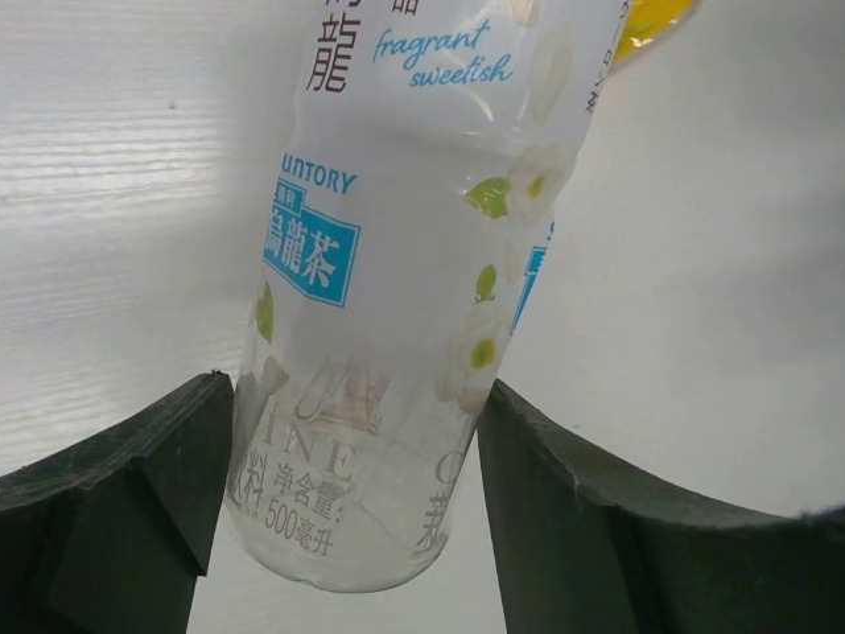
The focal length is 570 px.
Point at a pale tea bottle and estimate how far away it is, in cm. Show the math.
Pixel: (384, 251)
Endpoints: (268, 223), (521, 311)
Span in pixels = √((521 - 268)² + (311 - 223)²) = 268 px
Real span ≈ 5.6 cm
Depth = focal length × real span / span in pixels = 570 × 5.6 / 268 = 11.9 cm
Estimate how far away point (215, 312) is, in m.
0.280
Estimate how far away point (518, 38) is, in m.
0.097
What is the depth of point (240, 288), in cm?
28.1
